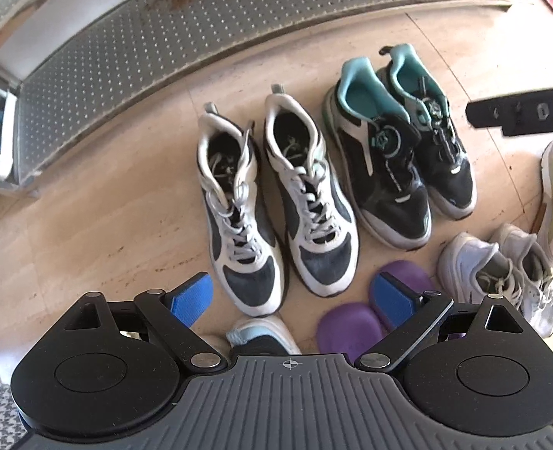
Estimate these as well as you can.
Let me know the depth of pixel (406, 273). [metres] The camera is 0.347 metres from pixel (406, 273).
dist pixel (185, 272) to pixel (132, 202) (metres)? Best guess: 0.142 metres.
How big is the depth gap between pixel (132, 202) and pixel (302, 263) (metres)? By about 0.080 metres.
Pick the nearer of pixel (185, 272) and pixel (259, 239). Pixel (259, 239).
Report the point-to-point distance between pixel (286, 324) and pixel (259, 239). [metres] Around 0.130 metres.
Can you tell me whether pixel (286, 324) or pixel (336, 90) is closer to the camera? pixel (336, 90)
